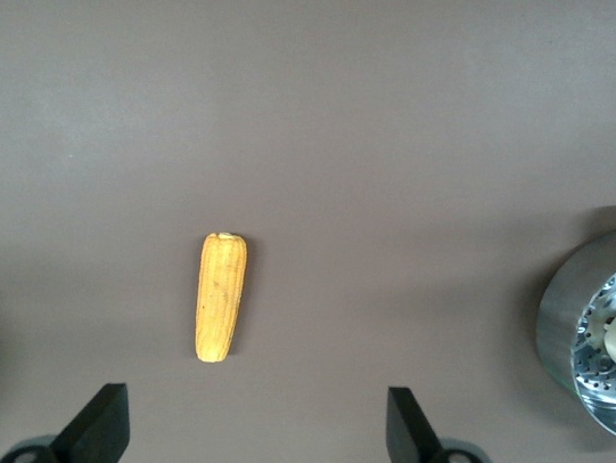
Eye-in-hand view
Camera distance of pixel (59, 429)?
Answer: 570 millimetres
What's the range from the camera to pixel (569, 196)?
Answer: 525 millimetres
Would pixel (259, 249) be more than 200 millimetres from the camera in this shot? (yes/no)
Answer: yes
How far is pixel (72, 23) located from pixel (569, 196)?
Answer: 604 millimetres
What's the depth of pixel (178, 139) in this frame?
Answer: 506 millimetres
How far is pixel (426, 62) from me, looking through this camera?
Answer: 496 millimetres
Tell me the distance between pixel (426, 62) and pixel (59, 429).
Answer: 653 millimetres
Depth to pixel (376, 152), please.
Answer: 513 millimetres
